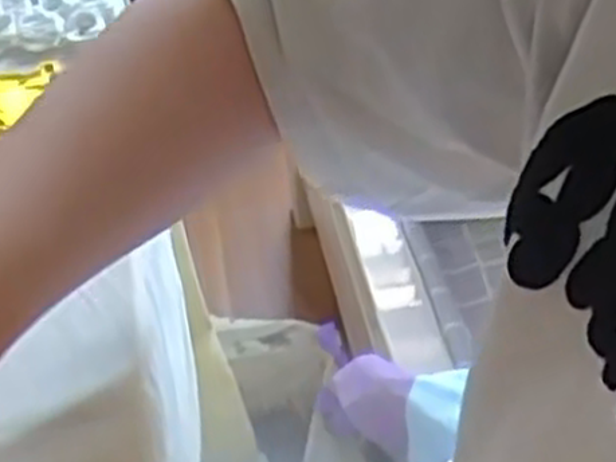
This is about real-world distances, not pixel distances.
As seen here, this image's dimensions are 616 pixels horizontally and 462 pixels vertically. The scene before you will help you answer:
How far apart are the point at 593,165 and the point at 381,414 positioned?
0.51 metres

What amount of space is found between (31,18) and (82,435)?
336 millimetres

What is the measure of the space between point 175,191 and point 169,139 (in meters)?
0.02

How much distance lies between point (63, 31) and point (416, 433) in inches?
14.81

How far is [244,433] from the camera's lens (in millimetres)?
1088

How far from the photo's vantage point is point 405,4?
35.5 cm

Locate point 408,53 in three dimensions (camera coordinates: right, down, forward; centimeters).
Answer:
(3.6, -6.4, 36.2)

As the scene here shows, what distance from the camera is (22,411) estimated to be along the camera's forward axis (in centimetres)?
43.8

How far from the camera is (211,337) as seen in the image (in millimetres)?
1090

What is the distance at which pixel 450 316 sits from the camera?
93.5 centimetres

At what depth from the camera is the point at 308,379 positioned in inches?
48.59

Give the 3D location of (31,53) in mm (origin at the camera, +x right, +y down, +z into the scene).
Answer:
(-176, -113, 643)

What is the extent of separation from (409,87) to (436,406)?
42.6cm

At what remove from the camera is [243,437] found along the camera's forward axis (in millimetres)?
1086

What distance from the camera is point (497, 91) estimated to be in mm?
366

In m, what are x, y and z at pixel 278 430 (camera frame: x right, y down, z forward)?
(-0.036, 0.241, 1.260)

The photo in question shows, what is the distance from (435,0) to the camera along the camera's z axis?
34.7cm
